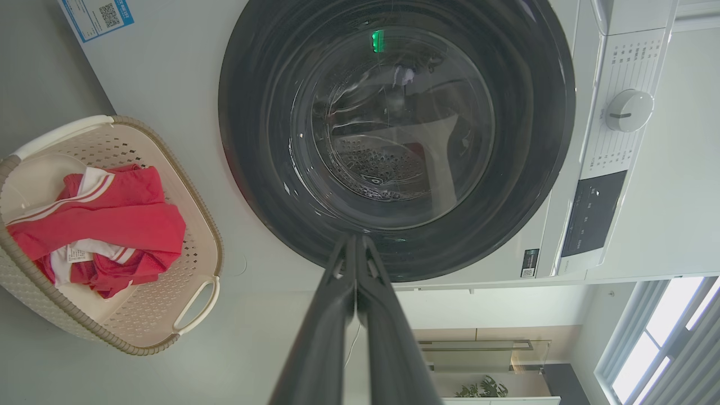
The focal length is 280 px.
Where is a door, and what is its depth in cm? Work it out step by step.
Position in the image: (252, 141)
Endpoints: (222, 141), (569, 141)
Span in the image = 569 − 222 = 347 px
Actual span ≈ 44.1 cm
Distance = focal length × actual span ÷ span in the image = 280 × 44.1 ÷ 347 = 35.6 cm
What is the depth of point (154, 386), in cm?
47.8
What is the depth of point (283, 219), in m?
0.432
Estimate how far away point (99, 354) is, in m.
0.393
